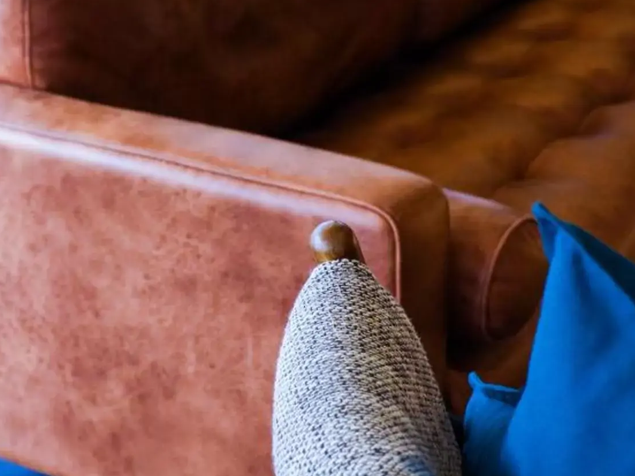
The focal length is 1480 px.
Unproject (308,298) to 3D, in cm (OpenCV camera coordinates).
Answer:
(-1, 4, 107)

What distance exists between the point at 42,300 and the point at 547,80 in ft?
3.46

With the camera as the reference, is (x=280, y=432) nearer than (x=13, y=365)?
Yes

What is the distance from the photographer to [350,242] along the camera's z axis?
1125mm

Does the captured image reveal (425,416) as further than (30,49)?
No

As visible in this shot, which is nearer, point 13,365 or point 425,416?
point 425,416

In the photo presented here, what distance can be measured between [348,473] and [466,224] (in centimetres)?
88

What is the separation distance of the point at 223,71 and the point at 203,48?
0.19 ft

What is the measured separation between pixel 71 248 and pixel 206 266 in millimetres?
190

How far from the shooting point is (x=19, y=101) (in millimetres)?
1817

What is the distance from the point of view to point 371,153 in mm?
2248

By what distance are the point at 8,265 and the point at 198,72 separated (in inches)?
15.6

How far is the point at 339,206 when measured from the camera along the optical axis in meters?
1.60

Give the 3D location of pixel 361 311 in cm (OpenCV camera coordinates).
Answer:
(3, 5, 104)

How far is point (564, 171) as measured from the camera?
2.17 m

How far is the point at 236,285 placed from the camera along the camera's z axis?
170cm

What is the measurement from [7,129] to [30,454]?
0.47 meters

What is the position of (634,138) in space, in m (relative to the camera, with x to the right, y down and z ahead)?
(0.47, -0.15, 2.29)

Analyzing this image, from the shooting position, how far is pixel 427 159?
2.20 meters

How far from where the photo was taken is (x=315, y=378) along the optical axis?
3.17ft

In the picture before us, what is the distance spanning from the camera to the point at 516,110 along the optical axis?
2.38 meters
